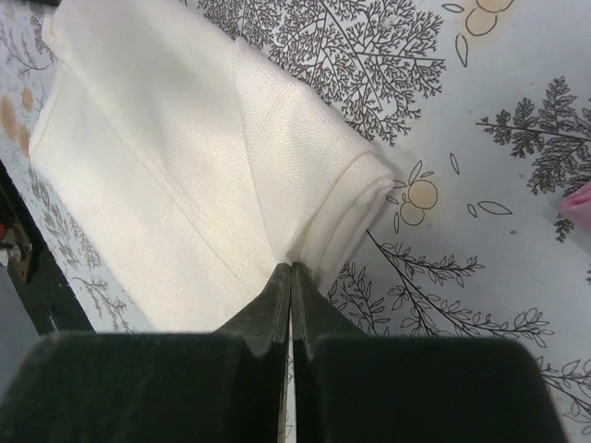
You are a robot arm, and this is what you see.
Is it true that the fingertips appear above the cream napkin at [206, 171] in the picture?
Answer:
no
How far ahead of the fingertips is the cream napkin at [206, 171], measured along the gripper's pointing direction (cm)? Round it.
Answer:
5
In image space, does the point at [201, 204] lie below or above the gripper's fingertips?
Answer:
above
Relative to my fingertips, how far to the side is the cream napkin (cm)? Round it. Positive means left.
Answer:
+4
